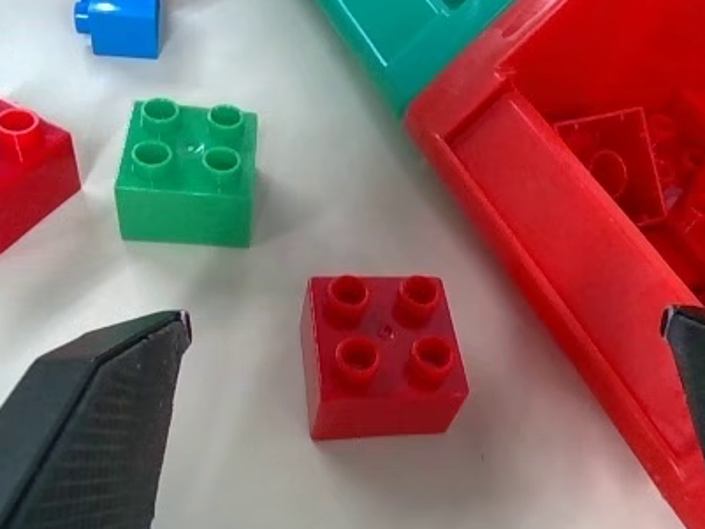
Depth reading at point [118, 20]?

212 millimeters

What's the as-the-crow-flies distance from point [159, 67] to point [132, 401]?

167 millimeters

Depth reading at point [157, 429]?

91 millimeters

